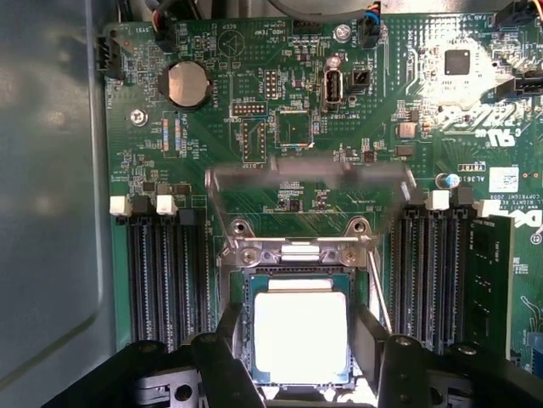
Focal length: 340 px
Q1. How do the spot at pixel [488, 378] and the spot at pixel [401, 330] compare, which is closer to the camera?
A1. Going with the spot at pixel [488, 378].

Q2. How do the spot at pixel [54, 206] and the spot at pixel [363, 387] compare, which is closer to the camera?
A2. Going with the spot at pixel [54, 206].

Q3. How do the spot at pixel [299, 292] and the spot at pixel [501, 393] compare, which is closer to the camera?
A3. Going with the spot at pixel [501, 393].

Q4. Can you tell how far the spot at pixel [180, 330] is from the camera?
A4. Looks like 16.3 cm.

